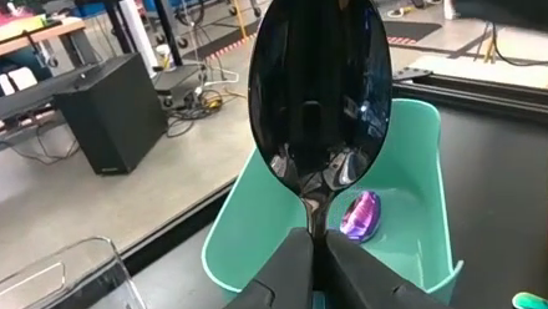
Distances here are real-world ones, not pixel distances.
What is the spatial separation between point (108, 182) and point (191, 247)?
6.962 ft

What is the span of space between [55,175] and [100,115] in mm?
705

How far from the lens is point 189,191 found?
7.104ft

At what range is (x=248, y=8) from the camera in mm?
4946

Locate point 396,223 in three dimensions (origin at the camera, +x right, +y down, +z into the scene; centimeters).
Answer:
(13.6, 7.7, 44.3)

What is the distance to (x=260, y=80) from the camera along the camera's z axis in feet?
0.308

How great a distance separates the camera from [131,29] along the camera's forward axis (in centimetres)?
343.1

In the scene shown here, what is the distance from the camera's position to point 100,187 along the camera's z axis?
7.829 feet

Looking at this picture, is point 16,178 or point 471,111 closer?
point 471,111

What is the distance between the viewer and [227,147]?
2.484 m

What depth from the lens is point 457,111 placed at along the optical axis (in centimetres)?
62.9

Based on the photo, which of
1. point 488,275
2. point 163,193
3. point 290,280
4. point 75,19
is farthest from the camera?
point 75,19

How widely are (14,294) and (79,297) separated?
0.182 feet

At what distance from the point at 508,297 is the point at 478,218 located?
10.5 centimetres

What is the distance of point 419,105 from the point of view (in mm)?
425

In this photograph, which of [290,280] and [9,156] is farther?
[9,156]

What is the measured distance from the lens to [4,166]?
293.5cm

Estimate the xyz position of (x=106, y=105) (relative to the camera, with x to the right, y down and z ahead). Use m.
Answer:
(-0.946, -0.276, 2.305)

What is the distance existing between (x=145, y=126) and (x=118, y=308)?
2336 millimetres

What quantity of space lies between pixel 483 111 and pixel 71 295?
601 millimetres

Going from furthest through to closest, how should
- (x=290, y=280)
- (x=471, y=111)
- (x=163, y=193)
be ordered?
1. (x=163, y=193)
2. (x=471, y=111)
3. (x=290, y=280)

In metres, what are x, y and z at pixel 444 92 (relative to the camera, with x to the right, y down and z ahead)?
(0.280, -0.101, 0.665)

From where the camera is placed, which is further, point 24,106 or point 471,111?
point 24,106
